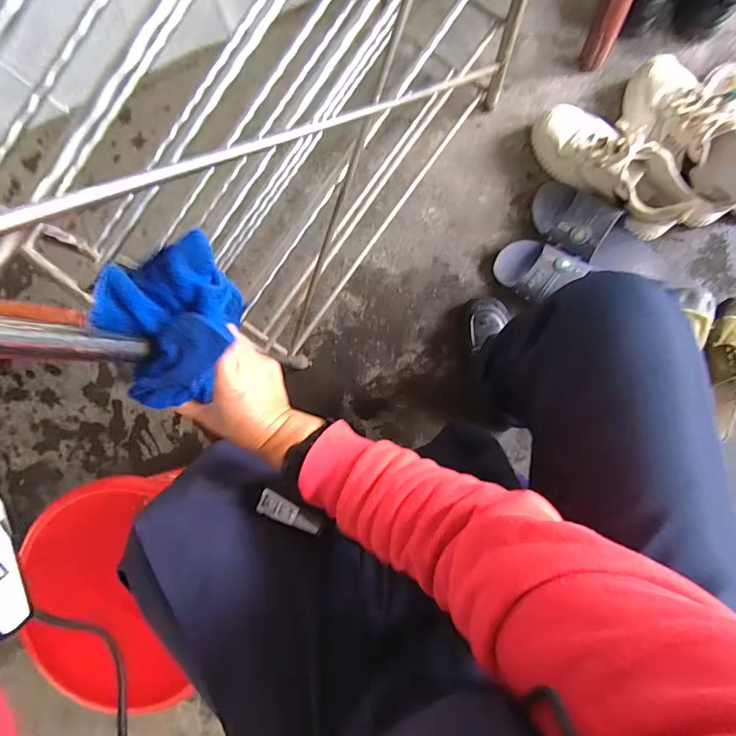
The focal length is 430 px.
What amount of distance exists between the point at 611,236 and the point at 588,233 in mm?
70

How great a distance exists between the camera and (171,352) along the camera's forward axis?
317mm

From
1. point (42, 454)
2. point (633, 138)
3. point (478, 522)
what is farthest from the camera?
point (42, 454)

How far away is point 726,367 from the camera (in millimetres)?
705

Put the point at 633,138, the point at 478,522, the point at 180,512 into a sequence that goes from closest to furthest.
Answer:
the point at 478,522 → the point at 180,512 → the point at 633,138

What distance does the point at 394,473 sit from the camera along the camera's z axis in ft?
1.133

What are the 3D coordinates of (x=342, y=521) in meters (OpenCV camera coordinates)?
(-0.021, 0.126, 0.358)

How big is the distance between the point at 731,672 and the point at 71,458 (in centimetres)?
103.3

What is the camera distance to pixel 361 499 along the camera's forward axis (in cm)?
34.3

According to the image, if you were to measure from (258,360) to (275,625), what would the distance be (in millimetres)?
224

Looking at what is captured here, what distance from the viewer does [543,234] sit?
76.1 cm

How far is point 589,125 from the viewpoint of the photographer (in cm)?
71.6

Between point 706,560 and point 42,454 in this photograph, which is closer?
point 706,560

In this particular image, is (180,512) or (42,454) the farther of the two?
(42,454)

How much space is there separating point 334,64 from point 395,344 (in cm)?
44.2

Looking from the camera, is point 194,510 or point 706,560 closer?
point 706,560

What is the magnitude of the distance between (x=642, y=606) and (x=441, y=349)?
0.648m

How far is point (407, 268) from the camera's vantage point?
2.646ft

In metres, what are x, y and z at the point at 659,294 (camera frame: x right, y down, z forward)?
(0.239, -0.060, 0.356)

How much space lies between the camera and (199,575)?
367mm

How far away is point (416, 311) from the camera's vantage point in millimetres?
807

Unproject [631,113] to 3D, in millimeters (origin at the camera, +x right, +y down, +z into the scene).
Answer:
(453, -438, 748)

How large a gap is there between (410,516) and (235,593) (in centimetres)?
17.1
